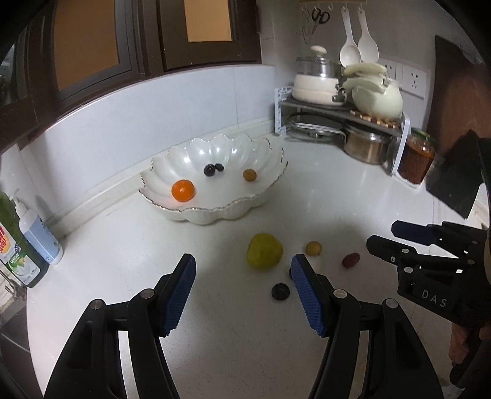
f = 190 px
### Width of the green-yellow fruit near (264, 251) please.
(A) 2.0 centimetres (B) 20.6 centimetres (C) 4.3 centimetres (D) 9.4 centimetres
(C) 4.3 centimetres

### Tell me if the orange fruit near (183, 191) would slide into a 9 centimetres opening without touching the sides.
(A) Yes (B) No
(A) Yes

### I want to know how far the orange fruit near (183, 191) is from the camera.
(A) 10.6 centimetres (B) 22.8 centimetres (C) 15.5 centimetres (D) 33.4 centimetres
(D) 33.4 centimetres

